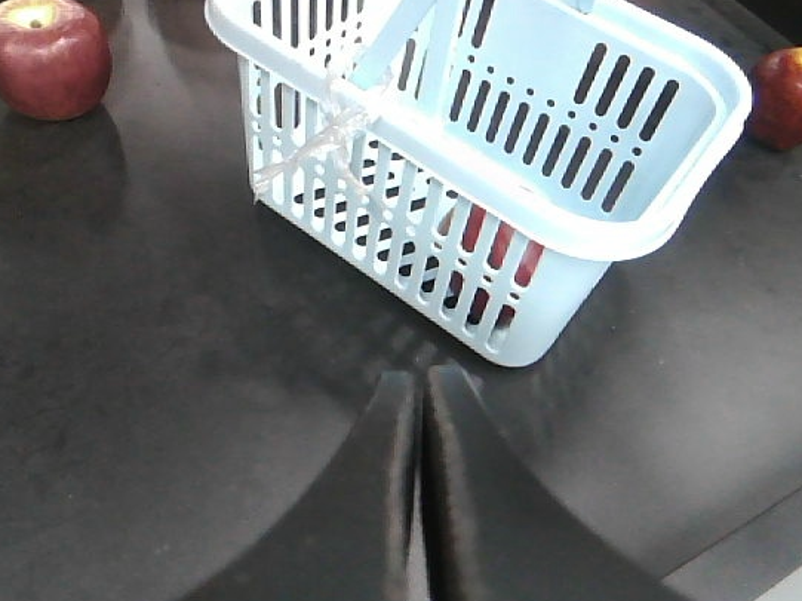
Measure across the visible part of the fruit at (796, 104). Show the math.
Real size: about 8.0 cm
Opposite edges: (796, 46), (796, 144)
Size in the image = 144 - 46 = 98 px
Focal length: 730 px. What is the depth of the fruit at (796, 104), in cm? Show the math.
Depth = focal length * real size / size in the image = 730 * 8.0 / 98 = 59.6 cm
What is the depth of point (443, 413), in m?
0.098
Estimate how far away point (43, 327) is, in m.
0.412
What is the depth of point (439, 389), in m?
0.107
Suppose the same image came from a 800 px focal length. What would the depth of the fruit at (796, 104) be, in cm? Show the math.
Depth = focal length * real size / size in the image = 800 * 8.0 / 98 = 65.3 cm
